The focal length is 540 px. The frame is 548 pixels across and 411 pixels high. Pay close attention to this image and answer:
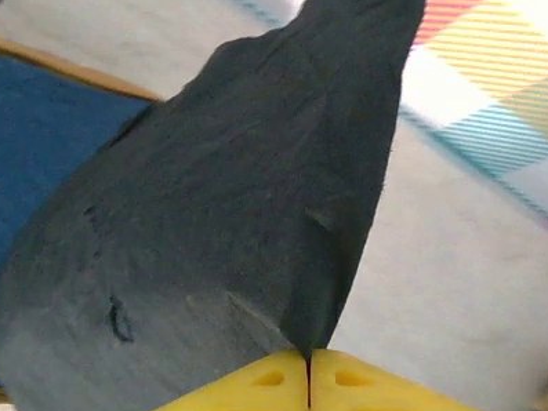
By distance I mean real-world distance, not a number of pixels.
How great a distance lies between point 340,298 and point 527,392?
512mm

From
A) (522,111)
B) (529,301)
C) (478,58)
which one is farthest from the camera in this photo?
(529,301)

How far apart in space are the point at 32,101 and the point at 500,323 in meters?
0.46

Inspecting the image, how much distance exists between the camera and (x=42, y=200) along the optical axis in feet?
1.19

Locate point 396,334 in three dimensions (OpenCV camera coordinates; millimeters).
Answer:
(110, 115, 484)

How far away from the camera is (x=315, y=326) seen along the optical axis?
0.10 meters

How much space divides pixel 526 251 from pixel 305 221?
0.53 meters

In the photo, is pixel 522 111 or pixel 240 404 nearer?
pixel 240 404

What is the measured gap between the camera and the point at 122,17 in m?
0.45

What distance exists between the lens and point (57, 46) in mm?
423

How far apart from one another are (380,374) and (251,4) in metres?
0.46

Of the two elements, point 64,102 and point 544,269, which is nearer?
point 64,102

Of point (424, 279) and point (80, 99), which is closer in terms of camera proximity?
point (80, 99)

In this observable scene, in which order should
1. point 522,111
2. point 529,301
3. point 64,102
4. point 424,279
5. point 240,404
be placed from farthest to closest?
point 529,301 → point 424,279 → point 522,111 → point 64,102 → point 240,404

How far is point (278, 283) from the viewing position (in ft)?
0.32

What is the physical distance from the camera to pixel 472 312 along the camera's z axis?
1.697ft

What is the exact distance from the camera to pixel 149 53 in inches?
17.65

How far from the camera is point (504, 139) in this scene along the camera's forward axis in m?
0.51

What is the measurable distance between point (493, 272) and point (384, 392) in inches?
19.92

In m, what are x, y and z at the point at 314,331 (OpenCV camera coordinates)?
(0.007, 0.022, 0.097)

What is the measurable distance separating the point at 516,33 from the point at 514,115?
0.326 feet

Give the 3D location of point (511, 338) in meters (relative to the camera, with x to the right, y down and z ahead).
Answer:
(0.235, 0.132, 0.528)

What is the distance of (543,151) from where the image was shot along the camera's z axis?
49.9cm
